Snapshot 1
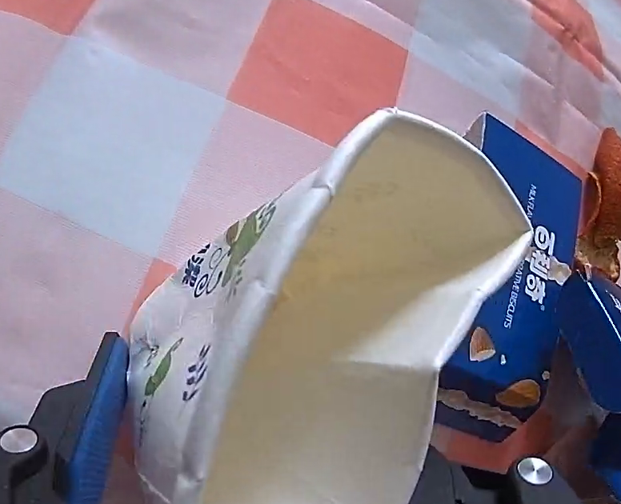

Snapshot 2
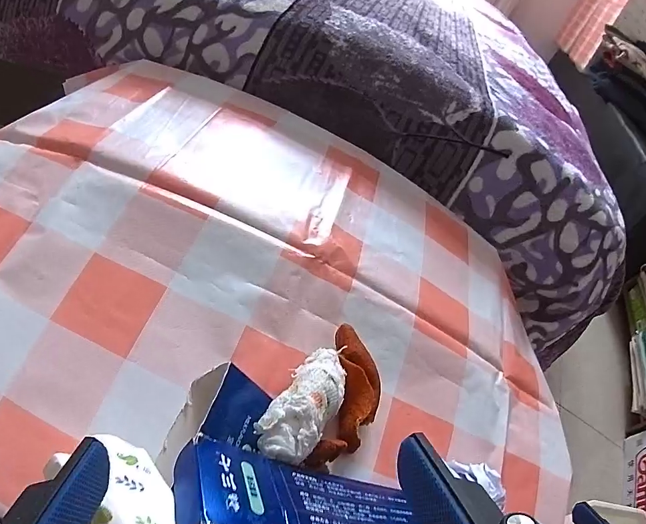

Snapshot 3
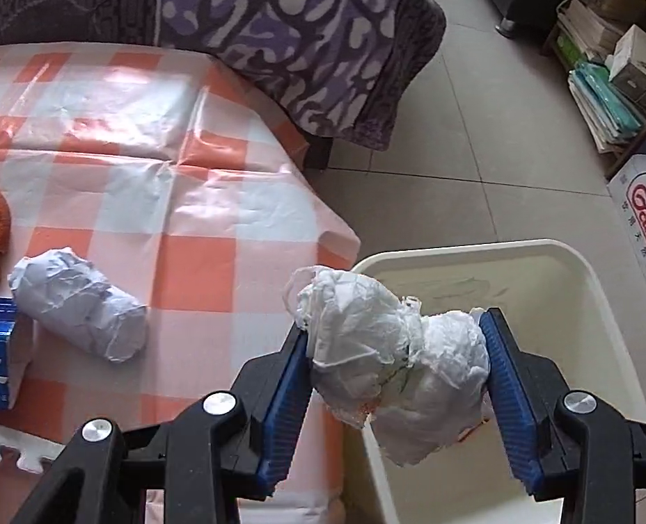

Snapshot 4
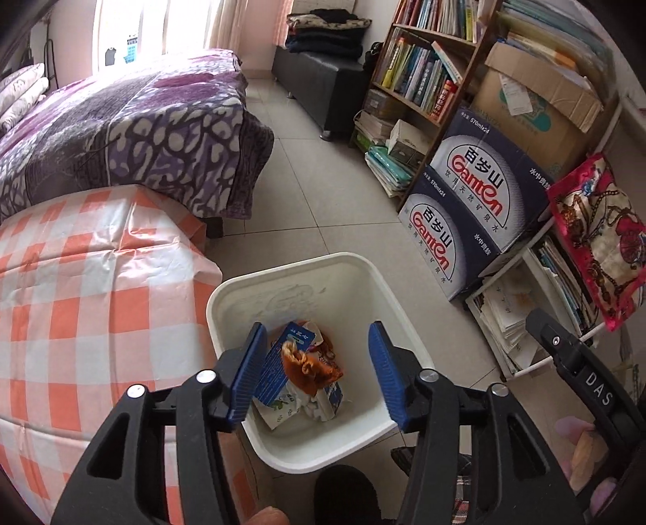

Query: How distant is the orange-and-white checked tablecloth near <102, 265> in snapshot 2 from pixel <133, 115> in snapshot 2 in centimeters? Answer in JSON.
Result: {"value_cm": 16.4}
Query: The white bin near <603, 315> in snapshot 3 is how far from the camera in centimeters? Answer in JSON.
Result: {"value_cm": 29.8}
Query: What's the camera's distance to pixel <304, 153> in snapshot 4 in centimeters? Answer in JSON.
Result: {"value_cm": 98.7}
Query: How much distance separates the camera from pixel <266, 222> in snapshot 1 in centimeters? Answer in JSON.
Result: {"value_cm": 7.2}
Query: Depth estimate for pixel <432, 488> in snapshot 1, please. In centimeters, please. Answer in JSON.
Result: {"value_cm": 7.3}
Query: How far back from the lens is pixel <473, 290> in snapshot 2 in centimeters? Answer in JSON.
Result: {"value_cm": 37.0}
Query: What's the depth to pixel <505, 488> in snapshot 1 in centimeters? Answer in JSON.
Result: {"value_cm": 7.6}
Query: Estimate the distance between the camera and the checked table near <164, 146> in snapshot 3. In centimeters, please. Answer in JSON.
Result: {"value_cm": 32.9}
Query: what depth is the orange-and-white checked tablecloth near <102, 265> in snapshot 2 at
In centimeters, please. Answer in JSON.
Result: {"value_cm": 24.0}
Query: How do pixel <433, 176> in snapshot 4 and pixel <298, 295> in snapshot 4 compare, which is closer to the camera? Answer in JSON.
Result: {"value": "pixel <298, 295> in snapshot 4"}
